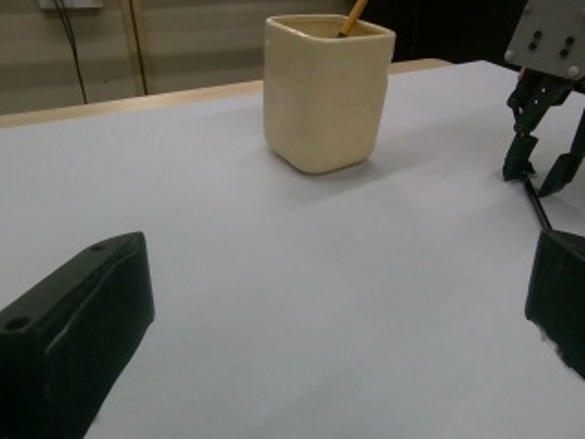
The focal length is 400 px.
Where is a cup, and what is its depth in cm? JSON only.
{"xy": [324, 68], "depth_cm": 27.6}
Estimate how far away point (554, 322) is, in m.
0.081
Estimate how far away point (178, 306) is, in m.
0.218
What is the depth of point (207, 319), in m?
0.213
